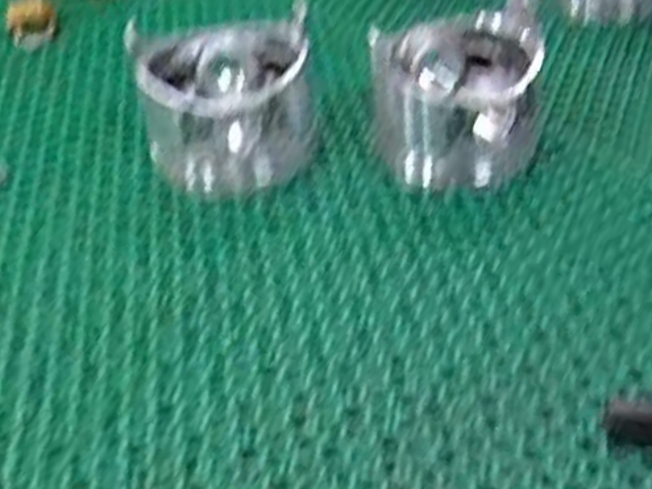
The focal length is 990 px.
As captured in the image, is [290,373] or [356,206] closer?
[290,373]

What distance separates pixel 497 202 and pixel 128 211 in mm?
182

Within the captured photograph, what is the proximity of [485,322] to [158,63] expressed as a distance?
0.759 feet

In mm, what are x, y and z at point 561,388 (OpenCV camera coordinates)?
(93, 57, 386)

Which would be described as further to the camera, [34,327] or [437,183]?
[437,183]

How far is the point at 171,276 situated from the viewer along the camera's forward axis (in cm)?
46.3

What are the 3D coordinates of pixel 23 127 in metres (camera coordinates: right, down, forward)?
(-0.168, -0.066, 0.575)

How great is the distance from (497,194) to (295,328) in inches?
5.14

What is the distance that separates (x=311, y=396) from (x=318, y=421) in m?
0.013

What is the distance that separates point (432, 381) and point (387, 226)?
101mm

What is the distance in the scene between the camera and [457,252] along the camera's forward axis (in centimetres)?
45.3

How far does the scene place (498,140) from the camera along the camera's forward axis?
48.7 centimetres

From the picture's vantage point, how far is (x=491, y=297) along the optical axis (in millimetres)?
434

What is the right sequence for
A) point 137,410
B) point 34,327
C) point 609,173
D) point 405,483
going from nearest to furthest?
point 405,483 → point 137,410 → point 34,327 → point 609,173

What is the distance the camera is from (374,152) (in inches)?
20.71

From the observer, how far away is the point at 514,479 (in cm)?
35.4

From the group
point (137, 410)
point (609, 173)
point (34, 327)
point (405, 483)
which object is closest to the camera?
point (405, 483)

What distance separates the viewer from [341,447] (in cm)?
37.7

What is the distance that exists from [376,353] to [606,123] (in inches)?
8.28

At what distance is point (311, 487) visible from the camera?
1.192 ft

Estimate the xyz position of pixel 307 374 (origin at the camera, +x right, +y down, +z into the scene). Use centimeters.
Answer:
(-0.7, 5.3, 40.5)

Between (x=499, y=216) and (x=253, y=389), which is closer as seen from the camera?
(x=253, y=389)

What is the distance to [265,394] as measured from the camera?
400 mm
